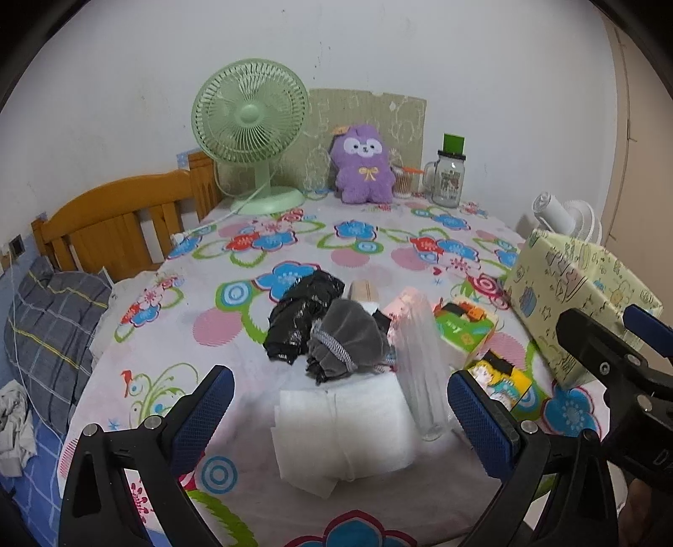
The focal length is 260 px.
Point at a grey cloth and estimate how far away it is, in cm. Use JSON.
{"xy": [344, 342], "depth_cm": 18.1}
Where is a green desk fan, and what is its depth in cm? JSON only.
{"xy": [248, 112], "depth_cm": 34.1}
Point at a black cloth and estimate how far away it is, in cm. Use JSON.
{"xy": [305, 302], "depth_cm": 22.4}
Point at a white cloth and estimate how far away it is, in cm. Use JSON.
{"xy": [356, 430], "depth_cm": 14.0}
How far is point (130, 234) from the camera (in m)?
0.608
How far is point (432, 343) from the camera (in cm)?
17.8
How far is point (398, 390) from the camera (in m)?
0.169
